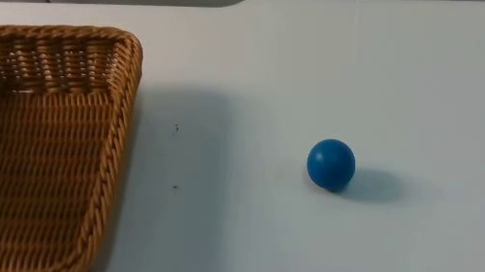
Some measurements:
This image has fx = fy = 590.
<question>What's the actual width across the ball (centimeters)? Tell me briefly.</question>
<answer>About 4.3 cm across.</answer>
<question>What depth would a depth sensor at the camera report for the basket (centimeters)? Tell me briefly.</question>
<answer>53.4 cm from the camera.</answer>
<question>What is the distance between the camera and the ball (centimeters)? Answer in a sentence.</question>
<answer>The depth is 50.2 cm.</answer>
